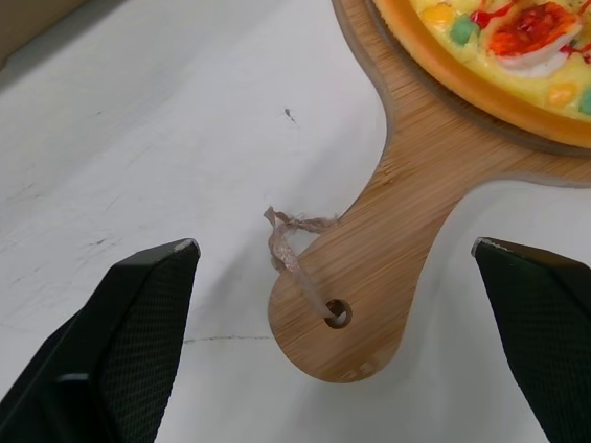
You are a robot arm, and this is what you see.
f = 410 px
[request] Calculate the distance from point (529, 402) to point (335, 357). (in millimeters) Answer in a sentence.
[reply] It's about 70 millimeters.
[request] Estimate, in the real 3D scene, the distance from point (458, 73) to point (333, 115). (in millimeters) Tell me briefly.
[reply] Roughly 49 millimeters in a straight line.
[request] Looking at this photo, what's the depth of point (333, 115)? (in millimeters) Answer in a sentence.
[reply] The depth is 163 millimeters.
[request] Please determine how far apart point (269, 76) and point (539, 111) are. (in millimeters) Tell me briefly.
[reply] Close to 103 millimeters.
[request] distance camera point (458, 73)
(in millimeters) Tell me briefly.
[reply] Estimated at 145 millimeters.
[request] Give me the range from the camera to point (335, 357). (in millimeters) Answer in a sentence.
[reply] It's about 140 millimeters away.
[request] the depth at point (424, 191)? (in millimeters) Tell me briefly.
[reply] Looks like 151 millimeters.
